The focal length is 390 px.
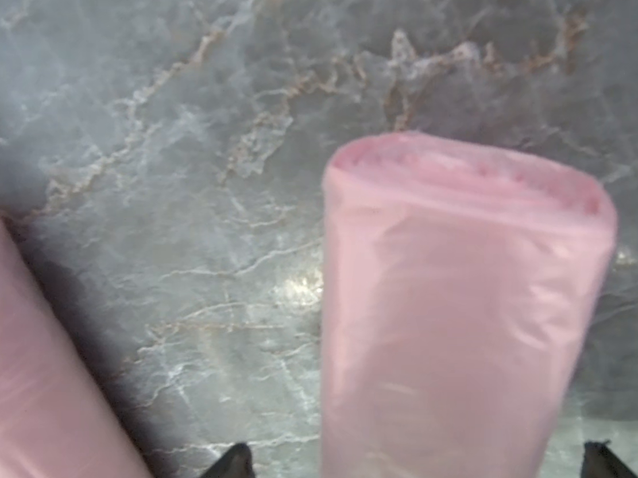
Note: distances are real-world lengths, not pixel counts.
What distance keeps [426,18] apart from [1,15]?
101 millimetres

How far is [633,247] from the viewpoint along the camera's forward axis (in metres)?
0.074

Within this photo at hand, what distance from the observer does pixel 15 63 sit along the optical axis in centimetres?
11.7

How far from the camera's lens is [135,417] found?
0.505 ft

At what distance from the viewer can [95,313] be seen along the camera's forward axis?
0.141 meters

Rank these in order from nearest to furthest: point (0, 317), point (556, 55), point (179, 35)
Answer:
point (556, 55), point (179, 35), point (0, 317)

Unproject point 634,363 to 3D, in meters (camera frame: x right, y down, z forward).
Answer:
(0.080, 0.030, 0.082)

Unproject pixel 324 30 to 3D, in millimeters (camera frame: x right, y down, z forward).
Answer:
(2, -41, 85)

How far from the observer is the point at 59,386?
0.420 ft

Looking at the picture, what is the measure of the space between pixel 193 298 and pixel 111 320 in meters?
0.032

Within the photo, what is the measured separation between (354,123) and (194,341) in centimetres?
8.1

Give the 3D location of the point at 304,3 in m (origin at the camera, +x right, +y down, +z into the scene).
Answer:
(-0.002, -0.046, 0.085)

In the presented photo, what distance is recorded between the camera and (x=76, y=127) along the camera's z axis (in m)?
0.118

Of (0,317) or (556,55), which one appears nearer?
(556,55)

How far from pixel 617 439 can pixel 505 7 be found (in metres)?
0.107

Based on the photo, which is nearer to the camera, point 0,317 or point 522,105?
point 522,105

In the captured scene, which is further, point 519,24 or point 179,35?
point 179,35

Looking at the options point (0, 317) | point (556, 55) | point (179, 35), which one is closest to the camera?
point (556, 55)

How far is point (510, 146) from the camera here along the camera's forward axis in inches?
3.06

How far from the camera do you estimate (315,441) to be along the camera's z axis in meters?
0.129

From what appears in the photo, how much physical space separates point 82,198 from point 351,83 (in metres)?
0.083

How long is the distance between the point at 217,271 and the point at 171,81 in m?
0.046

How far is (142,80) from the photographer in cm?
10.6
